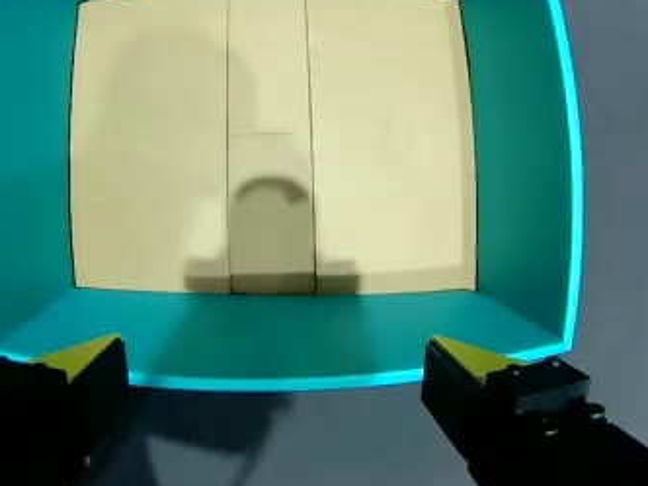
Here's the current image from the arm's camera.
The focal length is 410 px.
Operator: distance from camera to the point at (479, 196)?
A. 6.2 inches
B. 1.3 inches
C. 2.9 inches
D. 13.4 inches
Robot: D
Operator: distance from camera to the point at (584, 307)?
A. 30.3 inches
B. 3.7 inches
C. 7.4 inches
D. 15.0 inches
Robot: D
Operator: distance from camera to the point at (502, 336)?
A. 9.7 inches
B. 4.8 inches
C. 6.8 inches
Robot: A
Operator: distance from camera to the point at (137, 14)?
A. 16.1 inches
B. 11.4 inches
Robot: B
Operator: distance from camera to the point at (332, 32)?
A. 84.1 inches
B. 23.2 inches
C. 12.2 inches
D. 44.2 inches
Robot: C
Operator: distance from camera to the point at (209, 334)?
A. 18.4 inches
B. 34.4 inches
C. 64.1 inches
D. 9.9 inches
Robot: D
